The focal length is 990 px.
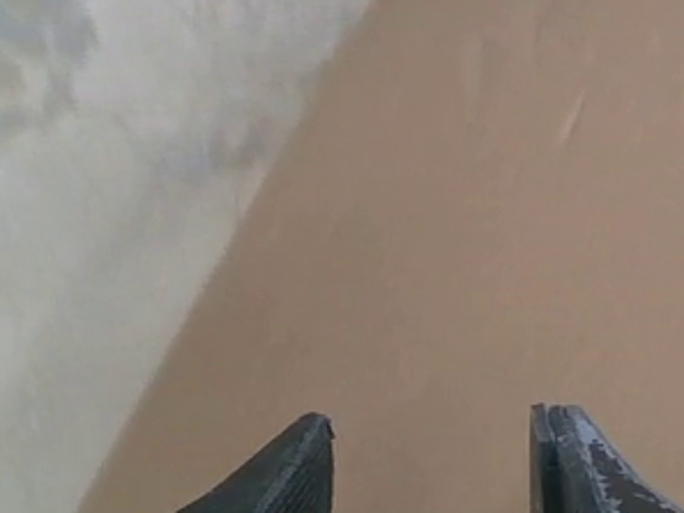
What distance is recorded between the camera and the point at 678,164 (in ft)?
0.815

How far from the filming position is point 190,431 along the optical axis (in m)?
0.252

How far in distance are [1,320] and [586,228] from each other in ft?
0.586

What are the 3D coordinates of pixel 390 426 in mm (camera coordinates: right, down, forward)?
(12, 39, 230)

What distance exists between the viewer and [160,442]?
0.254 metres

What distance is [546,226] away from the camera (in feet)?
0.825

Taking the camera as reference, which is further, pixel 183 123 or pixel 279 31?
pixel 279 31

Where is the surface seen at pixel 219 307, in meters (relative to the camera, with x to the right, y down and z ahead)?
(-0.032, 0.014, 0.275)

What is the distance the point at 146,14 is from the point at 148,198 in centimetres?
7.1

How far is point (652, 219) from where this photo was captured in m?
0.241

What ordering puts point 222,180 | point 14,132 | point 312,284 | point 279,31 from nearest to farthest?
point 312,284, point 14,132, point 222,180, point 279,31

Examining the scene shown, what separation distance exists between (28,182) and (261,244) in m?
0.092

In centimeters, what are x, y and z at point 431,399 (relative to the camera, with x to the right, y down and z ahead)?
(2.2, 3.3, 23.1)

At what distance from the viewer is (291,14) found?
39.8 cm

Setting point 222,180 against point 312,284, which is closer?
point 312,284

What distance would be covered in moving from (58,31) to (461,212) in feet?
0.548

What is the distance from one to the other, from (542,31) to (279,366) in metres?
0.132

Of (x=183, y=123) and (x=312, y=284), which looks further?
(x=183, y=123)

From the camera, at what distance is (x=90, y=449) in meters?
0.315

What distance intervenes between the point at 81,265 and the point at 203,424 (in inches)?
3.93

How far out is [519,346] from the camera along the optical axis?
231 mm

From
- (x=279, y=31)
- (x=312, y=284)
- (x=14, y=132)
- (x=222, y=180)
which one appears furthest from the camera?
(x=279, y=31)

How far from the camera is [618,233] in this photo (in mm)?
242
